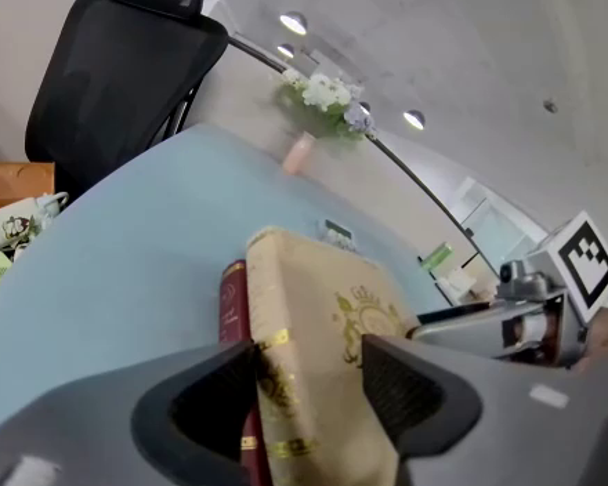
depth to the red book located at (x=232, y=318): 142 millimetres.
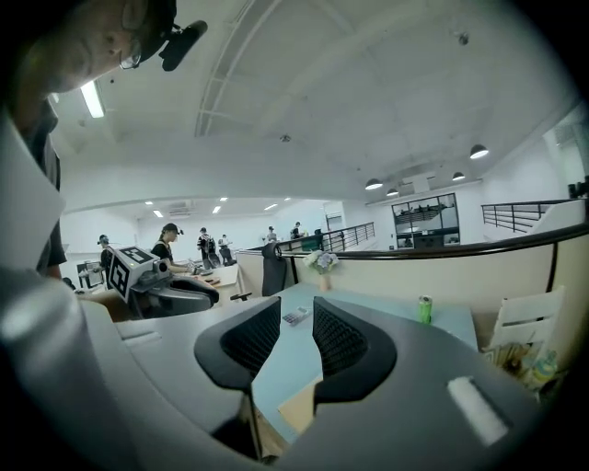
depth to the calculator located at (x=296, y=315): 666 millimetres.
